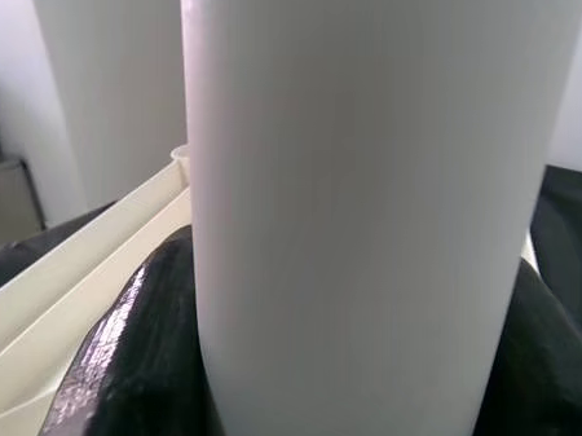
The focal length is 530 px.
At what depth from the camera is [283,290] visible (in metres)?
0.05

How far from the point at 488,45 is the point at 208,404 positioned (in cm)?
5.0

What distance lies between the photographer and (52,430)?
0.06 m

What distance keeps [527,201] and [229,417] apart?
1.61 inches

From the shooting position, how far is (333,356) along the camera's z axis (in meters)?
0.05

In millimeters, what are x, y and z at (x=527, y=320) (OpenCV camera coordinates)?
(28, 12, 63)

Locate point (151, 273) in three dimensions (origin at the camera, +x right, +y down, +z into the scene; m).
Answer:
(-0.019, 0.007, 0.071)

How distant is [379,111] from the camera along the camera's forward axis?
0.05 metres

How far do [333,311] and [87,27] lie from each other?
91.7 cm

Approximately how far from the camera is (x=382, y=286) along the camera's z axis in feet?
0.17

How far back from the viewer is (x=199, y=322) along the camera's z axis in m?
0.06

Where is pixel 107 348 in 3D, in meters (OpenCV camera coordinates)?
(-0.021, 0.015, 0.060)

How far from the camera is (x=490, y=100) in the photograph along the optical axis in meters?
0.05

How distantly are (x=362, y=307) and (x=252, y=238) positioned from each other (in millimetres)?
13

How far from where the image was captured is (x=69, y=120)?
89.9cm

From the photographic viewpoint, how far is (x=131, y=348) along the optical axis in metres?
0.06
